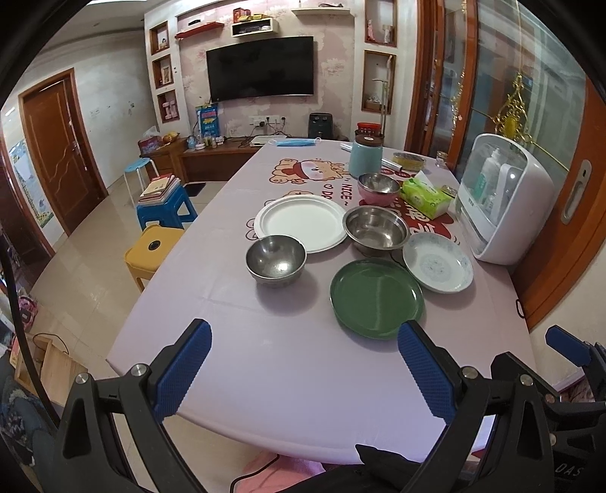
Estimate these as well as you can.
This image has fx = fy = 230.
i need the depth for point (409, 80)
Depth: 141.4 centimetres.
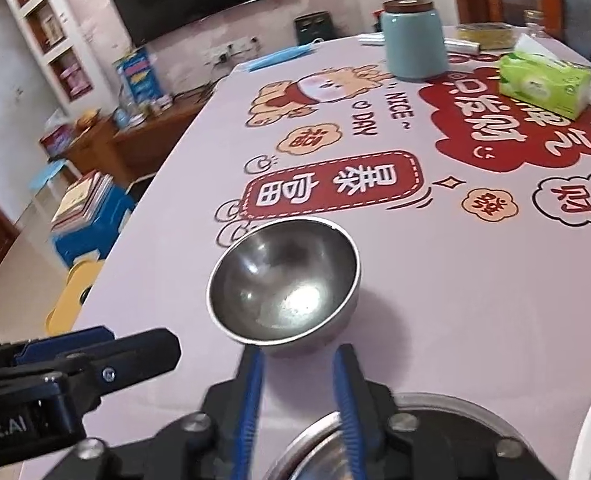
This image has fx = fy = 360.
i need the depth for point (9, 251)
Depth: 246.9 centimetres.
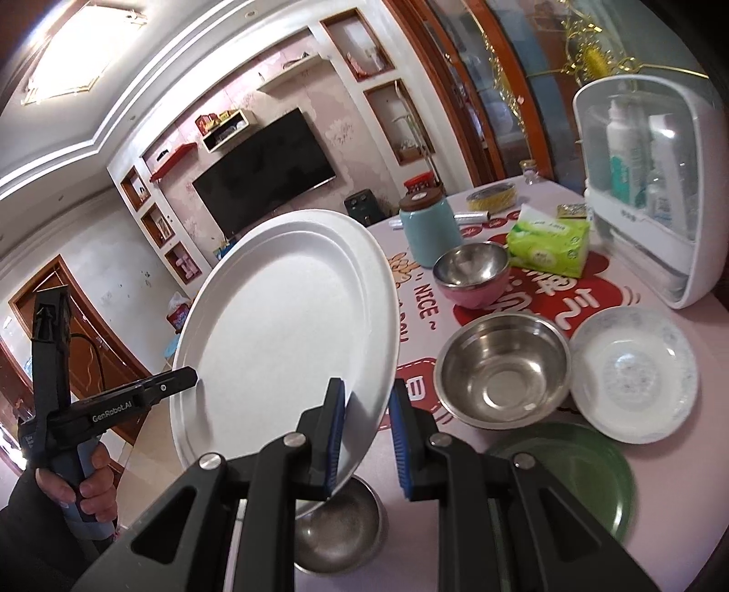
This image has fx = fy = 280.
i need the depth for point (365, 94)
Depth: 145.4 centimetres.
